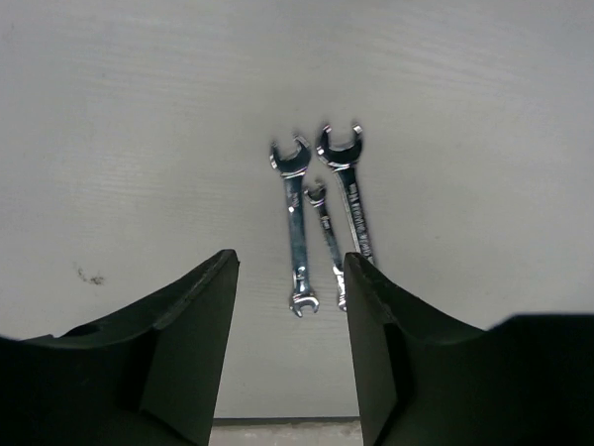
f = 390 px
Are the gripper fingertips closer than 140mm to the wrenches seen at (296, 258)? yes
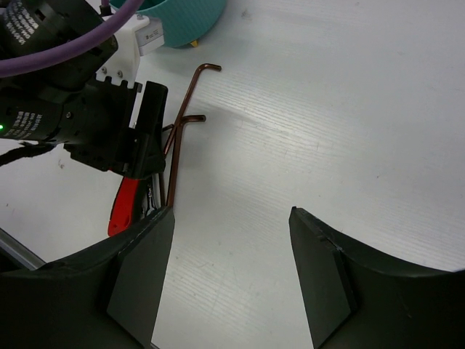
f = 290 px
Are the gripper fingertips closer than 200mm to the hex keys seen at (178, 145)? no
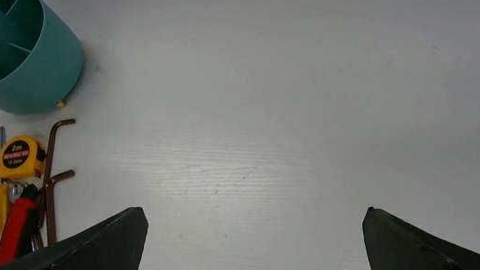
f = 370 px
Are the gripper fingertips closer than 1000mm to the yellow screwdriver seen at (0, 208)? yes
